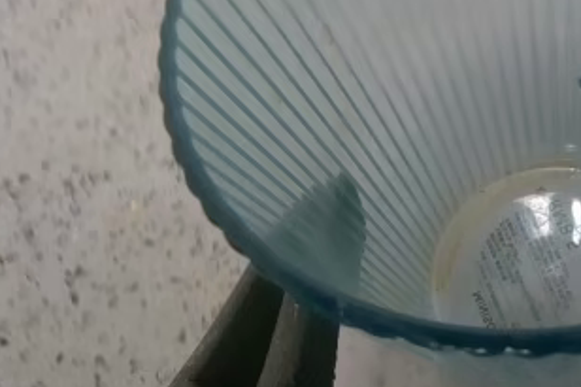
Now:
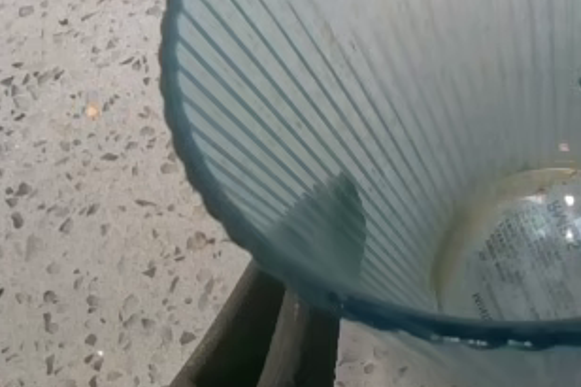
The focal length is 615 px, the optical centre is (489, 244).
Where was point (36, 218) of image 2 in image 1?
[89, 296]
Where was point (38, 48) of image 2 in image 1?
[92, 155]
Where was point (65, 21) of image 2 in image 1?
[113, 132]
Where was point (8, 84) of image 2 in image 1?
[67, 186]
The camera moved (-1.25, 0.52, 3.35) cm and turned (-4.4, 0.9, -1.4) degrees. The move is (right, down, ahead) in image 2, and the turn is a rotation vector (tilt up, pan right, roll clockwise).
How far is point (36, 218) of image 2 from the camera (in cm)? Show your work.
Same point in image 1: (89, 296)
Lens distortion: too large to triangulate
Depth by eye ~ 15.7 cm
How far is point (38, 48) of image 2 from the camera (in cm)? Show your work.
Same point in image 1: (92, 155)
Lens distortion: too large to triangulate
Depth by eye ~ 17.0 cm
